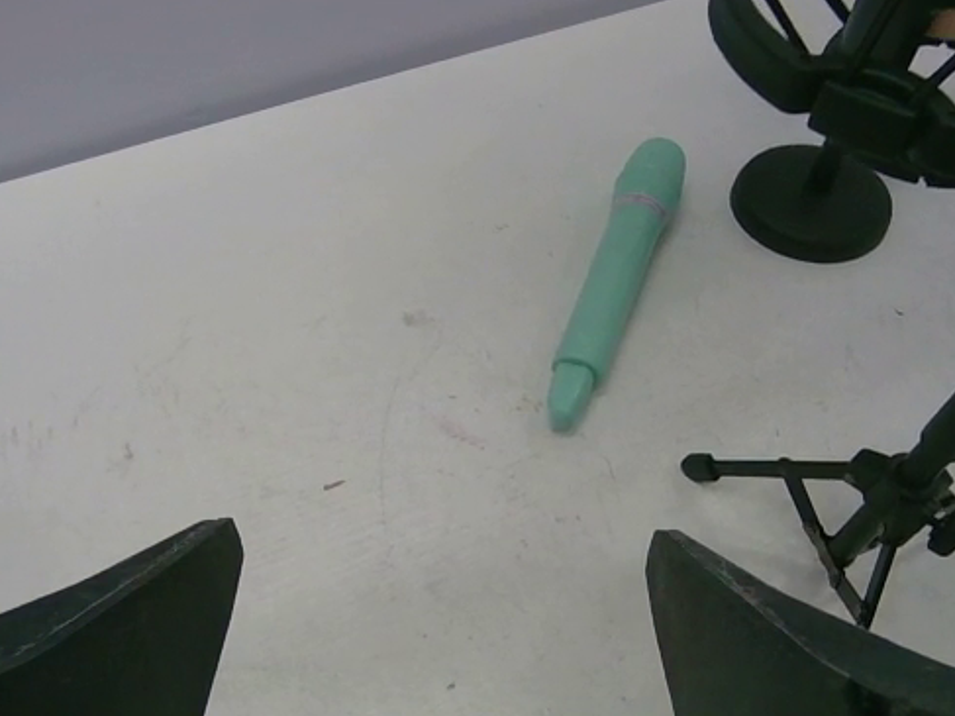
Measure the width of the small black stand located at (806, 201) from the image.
roughly 11.1 cm

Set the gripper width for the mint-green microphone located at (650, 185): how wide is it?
roughly 3.3 cm

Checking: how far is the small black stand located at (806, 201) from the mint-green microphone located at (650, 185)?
roughly 11.9 cm

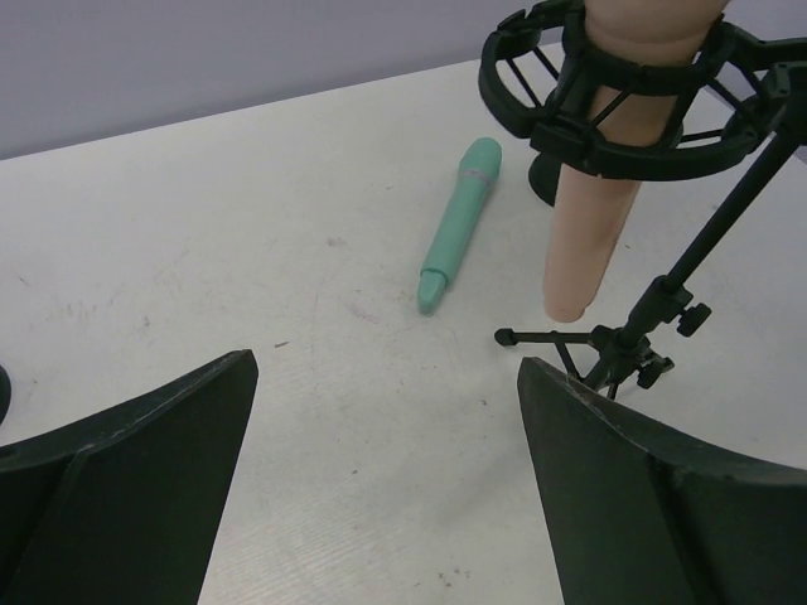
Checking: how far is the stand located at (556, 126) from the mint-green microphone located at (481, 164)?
roughly 38.0 cm

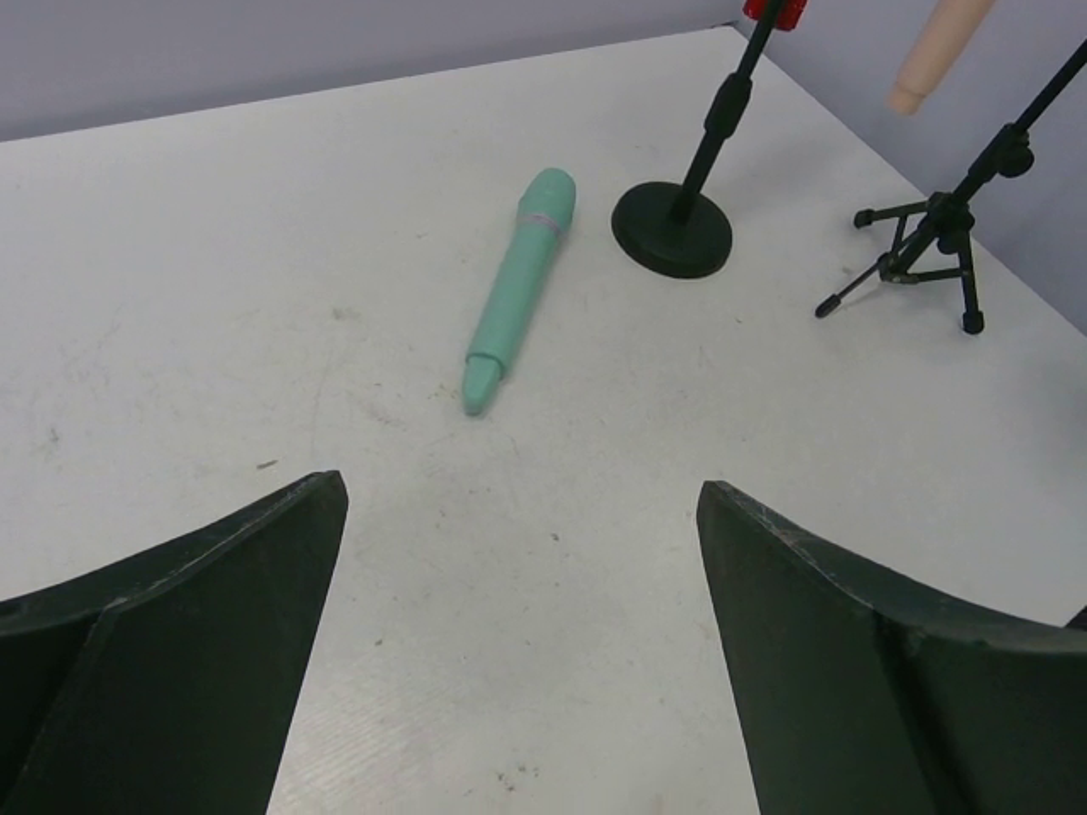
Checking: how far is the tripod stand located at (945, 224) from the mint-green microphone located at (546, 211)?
roughly 32.1 cm

